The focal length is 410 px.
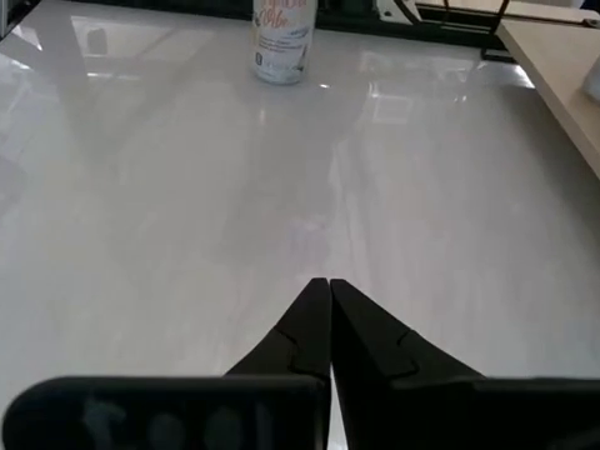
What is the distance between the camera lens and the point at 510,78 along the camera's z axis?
0.464m

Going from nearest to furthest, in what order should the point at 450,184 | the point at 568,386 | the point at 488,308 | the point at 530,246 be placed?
the point at 568,386 < the point at 488,308 < the point at 530,246 < the point at 450,184

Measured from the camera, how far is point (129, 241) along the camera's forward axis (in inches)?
10.08

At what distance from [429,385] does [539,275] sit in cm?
27.4

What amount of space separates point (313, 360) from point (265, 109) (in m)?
0.332

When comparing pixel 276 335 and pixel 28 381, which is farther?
pixel 28 381

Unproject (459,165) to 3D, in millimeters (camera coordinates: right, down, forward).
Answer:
(136, -51, 349)

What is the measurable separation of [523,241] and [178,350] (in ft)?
0.822

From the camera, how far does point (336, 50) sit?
45.8cm

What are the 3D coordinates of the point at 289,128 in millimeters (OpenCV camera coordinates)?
(-10, -85, 354)

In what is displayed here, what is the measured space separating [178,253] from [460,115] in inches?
11.97

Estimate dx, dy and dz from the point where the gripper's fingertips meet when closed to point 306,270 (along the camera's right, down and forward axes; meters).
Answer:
(-0.004, 0.010, 0.150)

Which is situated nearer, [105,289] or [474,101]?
[105,289]

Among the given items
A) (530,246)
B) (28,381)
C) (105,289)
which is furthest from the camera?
(530,246)

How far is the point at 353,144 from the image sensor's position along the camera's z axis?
13.74 inches

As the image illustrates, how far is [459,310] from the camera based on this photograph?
25.3cm

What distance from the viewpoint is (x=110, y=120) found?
1.089 ft

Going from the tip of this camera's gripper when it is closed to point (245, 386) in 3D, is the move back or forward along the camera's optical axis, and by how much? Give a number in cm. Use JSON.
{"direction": "back", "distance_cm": 7.5}

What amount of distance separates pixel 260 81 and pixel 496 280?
0.906 ft

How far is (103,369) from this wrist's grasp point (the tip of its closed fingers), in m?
0.153

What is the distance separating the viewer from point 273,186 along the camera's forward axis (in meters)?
0.304

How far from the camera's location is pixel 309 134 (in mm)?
351

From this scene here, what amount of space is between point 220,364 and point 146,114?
0.757ft

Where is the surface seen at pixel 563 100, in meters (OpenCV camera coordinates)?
(0.225, -0.107, 0.349)

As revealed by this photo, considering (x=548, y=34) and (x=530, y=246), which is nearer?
(x=530, y=246)

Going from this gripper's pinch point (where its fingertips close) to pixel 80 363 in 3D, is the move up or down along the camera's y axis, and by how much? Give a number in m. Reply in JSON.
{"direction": "down", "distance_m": 0.051}

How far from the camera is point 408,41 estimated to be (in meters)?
0.493
